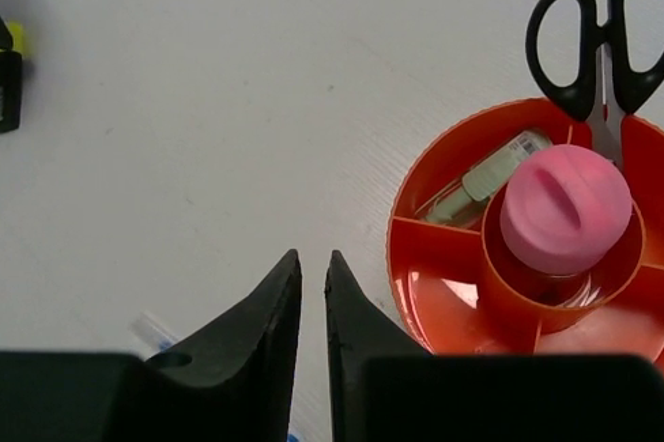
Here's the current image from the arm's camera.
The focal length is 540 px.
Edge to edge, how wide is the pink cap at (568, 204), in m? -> The pink cap at (568, 204) has a width of 0.040 m.
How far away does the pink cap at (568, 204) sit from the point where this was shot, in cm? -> Looking through the camera, the pink cap at (568, 204) is about 17.7 cm away.
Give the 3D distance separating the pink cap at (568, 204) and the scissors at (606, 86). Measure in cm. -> A straight line from the pink cap at (568, 204) to the scissors at (606, 86) would be 9.2 cm long.
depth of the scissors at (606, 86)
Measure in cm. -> The scissors at (606, 86) is at a depth of 23.8 cm.
